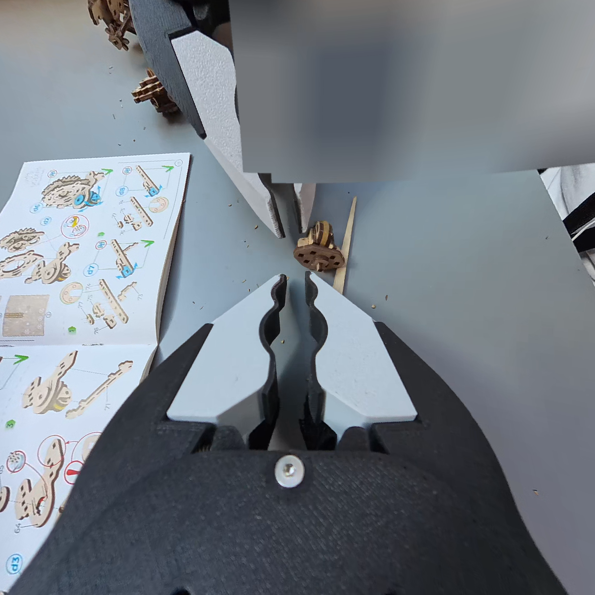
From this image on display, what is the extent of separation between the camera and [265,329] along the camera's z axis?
3.80 inches

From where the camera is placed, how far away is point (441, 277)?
159mm

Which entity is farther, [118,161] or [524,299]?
[118,161]

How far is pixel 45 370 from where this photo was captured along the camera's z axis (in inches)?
5.72

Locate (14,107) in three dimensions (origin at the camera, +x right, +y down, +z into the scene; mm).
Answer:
(-266, -178, 234)

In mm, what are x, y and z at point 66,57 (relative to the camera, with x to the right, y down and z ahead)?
(-236, -245, 255)

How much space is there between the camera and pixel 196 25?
0.397 ft

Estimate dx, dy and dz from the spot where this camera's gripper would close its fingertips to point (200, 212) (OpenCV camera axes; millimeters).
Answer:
(-71, -49, 33)

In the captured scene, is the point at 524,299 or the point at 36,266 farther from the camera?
the point at 36,266

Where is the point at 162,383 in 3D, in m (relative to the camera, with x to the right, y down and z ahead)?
(-0.040, 0.025, 0.073)

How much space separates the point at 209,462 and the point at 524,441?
159mm

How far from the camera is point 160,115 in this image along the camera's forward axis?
220mm

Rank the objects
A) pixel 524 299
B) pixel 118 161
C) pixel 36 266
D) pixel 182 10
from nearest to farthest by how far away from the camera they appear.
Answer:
pixel 182 10
pixel 524 299
pixel 36 266
pixel 118 161

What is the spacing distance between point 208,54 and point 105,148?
15.2cm

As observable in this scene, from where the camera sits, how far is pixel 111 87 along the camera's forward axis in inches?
9.29

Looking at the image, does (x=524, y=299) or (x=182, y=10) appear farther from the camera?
(x=524, y=299)

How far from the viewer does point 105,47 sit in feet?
0.840

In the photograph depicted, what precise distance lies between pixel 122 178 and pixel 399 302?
22.9cm

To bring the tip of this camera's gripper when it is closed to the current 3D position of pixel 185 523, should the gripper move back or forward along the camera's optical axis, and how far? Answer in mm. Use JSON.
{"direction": "back", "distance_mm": 109}

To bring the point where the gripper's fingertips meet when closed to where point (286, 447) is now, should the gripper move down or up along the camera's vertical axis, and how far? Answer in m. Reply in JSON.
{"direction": "down", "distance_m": 0.094}

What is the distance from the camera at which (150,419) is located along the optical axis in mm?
64

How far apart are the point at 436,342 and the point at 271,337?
101mm

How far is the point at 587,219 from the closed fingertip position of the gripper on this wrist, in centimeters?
21.2

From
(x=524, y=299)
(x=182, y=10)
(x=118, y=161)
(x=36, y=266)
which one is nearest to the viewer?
(x=182, y=10)

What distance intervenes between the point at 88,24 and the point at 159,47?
289 millimetres

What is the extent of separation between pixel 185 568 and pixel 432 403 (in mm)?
62

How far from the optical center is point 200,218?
183 millimetres
